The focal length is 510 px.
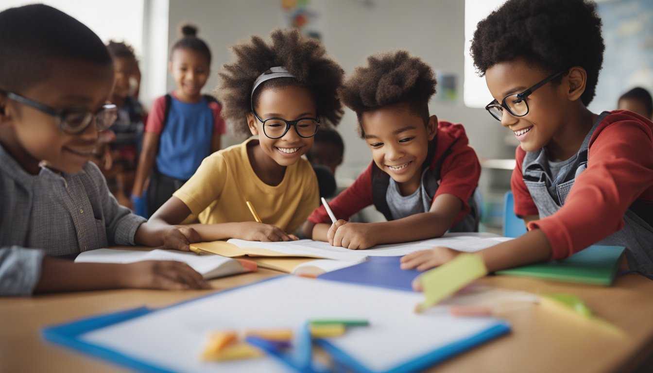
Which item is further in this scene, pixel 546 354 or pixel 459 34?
pixel 459 34

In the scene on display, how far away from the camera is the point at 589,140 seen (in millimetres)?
1053

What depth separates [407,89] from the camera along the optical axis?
4.25 feet

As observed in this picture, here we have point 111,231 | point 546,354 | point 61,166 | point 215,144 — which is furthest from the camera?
point 215,144

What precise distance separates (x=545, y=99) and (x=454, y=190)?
319 millimetres

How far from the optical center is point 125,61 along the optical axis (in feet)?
8.81

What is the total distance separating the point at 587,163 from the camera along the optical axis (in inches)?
41.3

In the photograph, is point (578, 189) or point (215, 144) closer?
point (578, 189)

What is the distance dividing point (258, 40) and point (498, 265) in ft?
3.23

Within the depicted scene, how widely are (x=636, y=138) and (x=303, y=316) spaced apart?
76cm

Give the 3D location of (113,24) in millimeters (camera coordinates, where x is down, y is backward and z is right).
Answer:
(-1014, -3180, -1330)

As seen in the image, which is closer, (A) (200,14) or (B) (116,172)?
(B) (116,172)

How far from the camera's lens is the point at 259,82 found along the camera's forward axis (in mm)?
1420

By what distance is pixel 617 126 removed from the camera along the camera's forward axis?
0.99 meters

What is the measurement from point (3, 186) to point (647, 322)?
92 centimetres

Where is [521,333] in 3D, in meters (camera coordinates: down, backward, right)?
(0.15, -0.51, 0.20)

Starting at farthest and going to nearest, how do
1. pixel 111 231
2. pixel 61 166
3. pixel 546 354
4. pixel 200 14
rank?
1. pixel 200 14
2. pixel 111 231
3. pixel 61 166
4. pixel 546 354

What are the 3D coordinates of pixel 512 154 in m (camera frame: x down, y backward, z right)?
(-0.34, -5.29, 1.94)

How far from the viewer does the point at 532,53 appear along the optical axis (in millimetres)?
1077

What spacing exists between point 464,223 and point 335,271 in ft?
3.14

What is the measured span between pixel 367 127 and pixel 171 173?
149 cm

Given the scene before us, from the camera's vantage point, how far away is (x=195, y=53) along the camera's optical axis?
2.58 meters

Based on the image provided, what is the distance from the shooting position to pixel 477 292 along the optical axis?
65 centimetres
